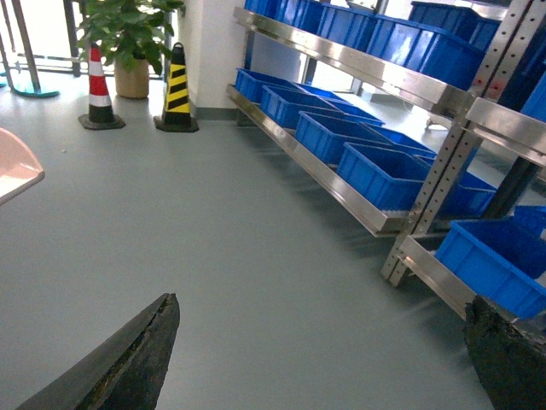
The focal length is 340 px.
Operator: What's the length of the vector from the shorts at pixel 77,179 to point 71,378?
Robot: I can't find the shorts in this picture.
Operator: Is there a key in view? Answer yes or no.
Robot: no
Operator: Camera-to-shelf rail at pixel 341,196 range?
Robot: Relative to the camera, the shelf rail at pixel 341,196 sits at a depth of 1.72 metres.
